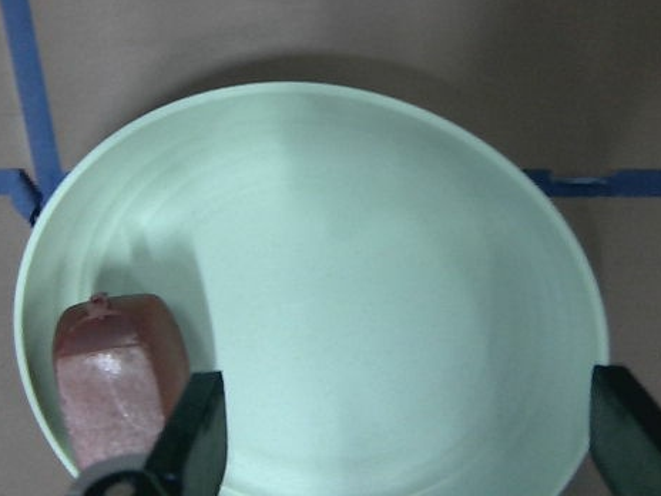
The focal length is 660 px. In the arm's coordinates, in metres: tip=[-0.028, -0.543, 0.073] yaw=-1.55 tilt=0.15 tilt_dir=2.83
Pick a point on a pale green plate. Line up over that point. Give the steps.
Pale green plate: at (388, 297)
Going straight down, the gripper lands at: (399, 264)
Gap right in the picture ≈ -0.004 m
Gap up in the picture ≈ -0.013 m
Picture right, in the arm's axes = (cos(yaw), sin(yaw)) = (cos(-1.55), sin(-1.55)) = (0.021, -1.000)
Picture up, in the arm's axes = (-sin(yaw), cos(yaw)) = (1.000, 0.021)
Move = gap right · picture right + gap up · picture up = -0.004 · (0.021, -1.000) + (-0.013) · (1.000, 0.021) = (-0.013, 0.004) m
New position = tip + move = (-0.028, -0.543) + (-0.013, 0.004) = (-0.041, -0.539) m
Distance to move = √((-0.013)² + 0.004²) = 0.014 m
Lined up before the move (within 0.02 m)? 0.014 < 0.02, so yes
